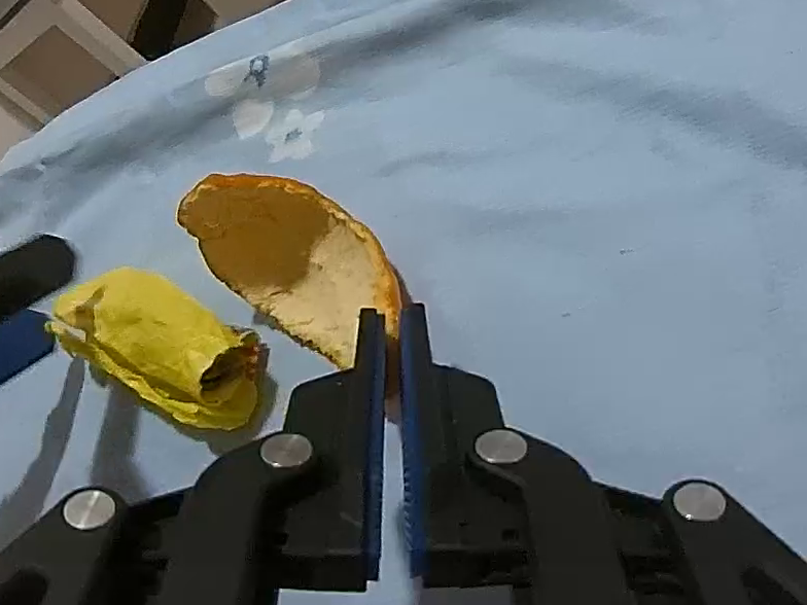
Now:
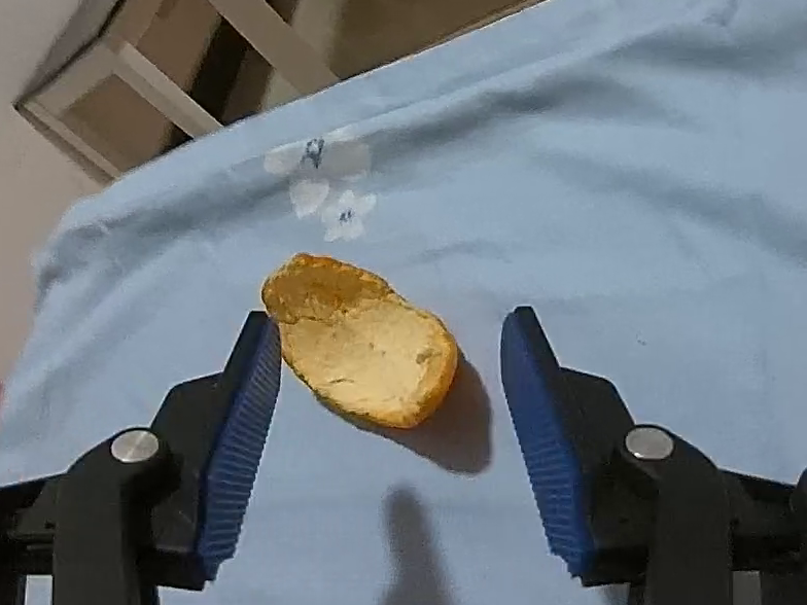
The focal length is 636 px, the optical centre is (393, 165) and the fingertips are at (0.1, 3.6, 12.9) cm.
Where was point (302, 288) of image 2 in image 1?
[226, 206]
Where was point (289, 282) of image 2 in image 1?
[210, 201]
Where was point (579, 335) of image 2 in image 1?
[555, 250]
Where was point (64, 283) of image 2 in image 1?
[2, 228]
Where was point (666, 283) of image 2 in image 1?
[649, 188]
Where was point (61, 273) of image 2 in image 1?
out of view
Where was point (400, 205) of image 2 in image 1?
[352, 120]
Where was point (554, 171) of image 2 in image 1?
[521, 77]
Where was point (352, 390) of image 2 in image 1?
[292, 305]
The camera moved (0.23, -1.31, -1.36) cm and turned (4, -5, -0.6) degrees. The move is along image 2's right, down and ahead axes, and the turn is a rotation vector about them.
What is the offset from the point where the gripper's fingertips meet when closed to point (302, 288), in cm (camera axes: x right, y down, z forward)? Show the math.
Same point in image 1: (226, 206)
Lens distortion: small
Corrected for the turn = (226, 206) rotated by (-4, 5, 0.6) degrees = (283, 248)
Shift in y = 248 − 288 = -40 px
Pixels from centre = 248 − 165 = 83 px
Depth = (focal length × move down − pixels from centre × move ahead) ÷ shift = (636 × (-1.31) − 83 × (-1.36)) ÷ (-40) = (-833.16 − (-112.88)) ÷ (-40) = -720.28 ÷ (-40) = 18.0 cm
Right of the camera = (x − centre x) × depth ÷ focal length = (302 − 393) × 18.0 ÷ 636 = -2.6 cm
Down from the camera = (y − centre y) × depth ÷ focal length = (288 − 165) × 18.0 ÷ 636 = 3.5 cm
From the fingertips = (right, down, depth) − fingertips = (-2.6, 3.5, 18.0) − (0.1, 3.6, 12.9) = (-2.7, -0.1, 5.1) cm
Between the fingers? no
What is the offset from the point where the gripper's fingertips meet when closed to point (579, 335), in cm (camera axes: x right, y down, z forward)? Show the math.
Same point in image 1: (555, 250)
Lens distortion: too large to triangulate
Depth by eye ≈ 14.2 cm
Right of the camera ≈ 4.4 cm
Down from the camera ≈ 4.0 cm
From the fingertips = (right, down, depth) − fingertips = (4.4, 4.0, 14.2) − (0.1, 3.6, 12.9) = (4.3, 0.4, 1.3) cm
Between the fingers? maybe
